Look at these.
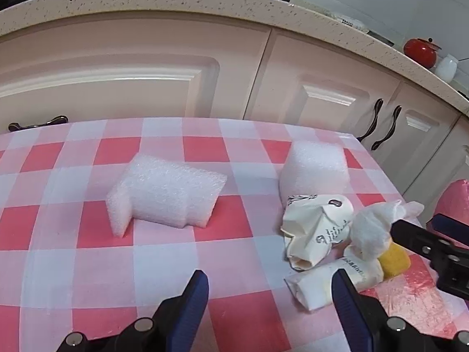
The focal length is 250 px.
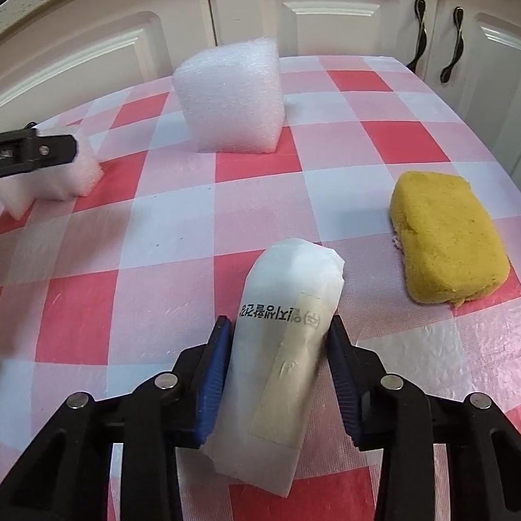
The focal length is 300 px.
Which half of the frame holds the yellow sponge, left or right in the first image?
Right
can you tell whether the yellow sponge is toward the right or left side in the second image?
Right
